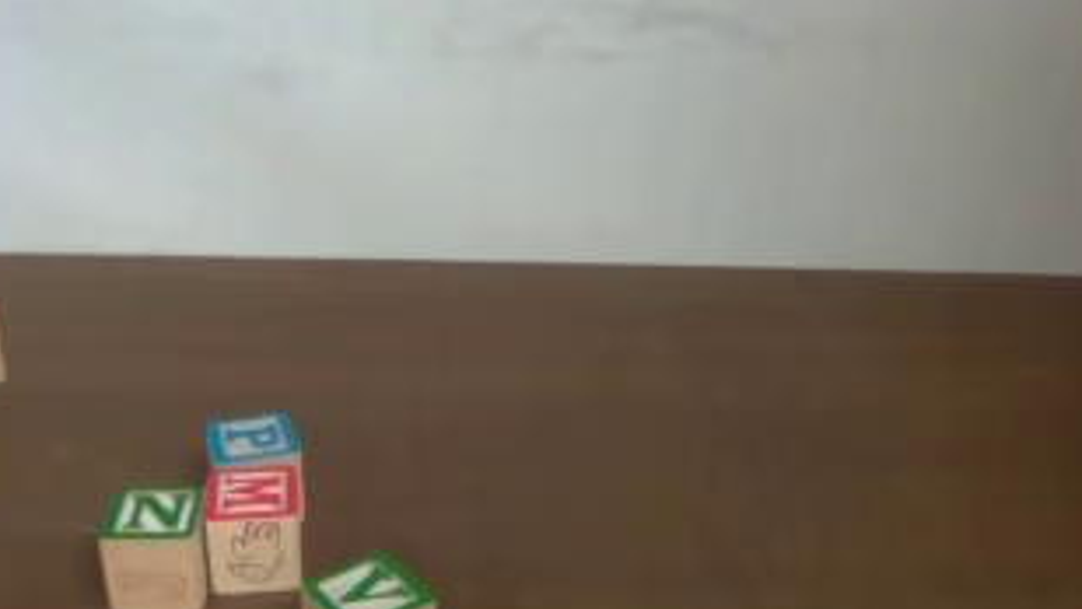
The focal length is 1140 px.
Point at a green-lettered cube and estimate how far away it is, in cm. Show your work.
Location: (152, 533)
Endpoints: (103, 549), (201, 549)
Span in pixels = 201 − 103 = 98 px
True span ≈ 3.1 cm
Depth = focal length × true span ÷ span in pixels = 1140 × 3.1 ÷ 98 = 36.1 cm
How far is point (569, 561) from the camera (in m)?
0.401
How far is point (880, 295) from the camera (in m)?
0.609
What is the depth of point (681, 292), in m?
0.607
